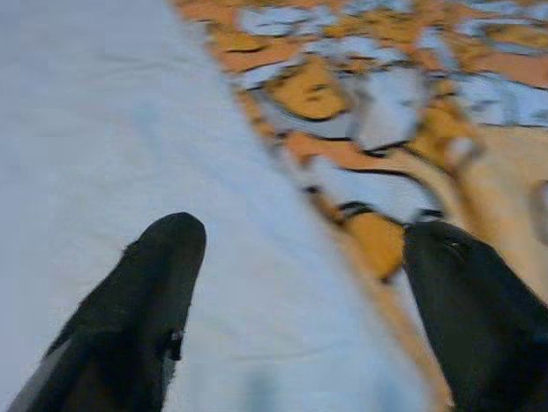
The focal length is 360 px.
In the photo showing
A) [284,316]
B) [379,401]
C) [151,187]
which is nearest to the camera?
[379,401]

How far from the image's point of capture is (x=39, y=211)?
0.306 metres

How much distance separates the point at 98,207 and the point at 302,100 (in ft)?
0.776

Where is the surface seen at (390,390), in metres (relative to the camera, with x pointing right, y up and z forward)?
(0.069, -0.110, 0.212)

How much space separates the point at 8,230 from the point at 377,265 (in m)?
0.294

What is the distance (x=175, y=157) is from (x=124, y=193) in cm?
6.3

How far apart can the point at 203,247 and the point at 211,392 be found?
14.0 cm

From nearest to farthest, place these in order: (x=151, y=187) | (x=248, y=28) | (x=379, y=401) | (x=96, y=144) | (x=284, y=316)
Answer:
(x=379, y=401) < (x=284, y=316) < (x=151, y=187) < (x=96, y=144) < (x=248, y=28)

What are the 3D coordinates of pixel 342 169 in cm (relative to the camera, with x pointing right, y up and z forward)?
(6.3, 3.4, 33.3)

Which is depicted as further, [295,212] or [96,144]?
[96,144]

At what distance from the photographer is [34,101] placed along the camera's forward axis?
0.447 m

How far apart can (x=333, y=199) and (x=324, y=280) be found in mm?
81

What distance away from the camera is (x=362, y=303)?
0.812ft

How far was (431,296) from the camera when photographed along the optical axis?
86 millimetres

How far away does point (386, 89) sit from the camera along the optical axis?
412 millimetres

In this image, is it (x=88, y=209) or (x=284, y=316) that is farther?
(x=88, y=209)

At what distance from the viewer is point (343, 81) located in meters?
0.430

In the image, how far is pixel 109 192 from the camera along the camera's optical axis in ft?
1.064

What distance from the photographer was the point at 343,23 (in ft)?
2.039

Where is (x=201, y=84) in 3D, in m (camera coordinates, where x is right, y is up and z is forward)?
(-0.096, 0.159, 0.473)

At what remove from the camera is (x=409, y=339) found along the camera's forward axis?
9.12 inches

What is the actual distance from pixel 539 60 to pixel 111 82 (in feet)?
1.997

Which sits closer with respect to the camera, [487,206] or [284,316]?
[284,316]
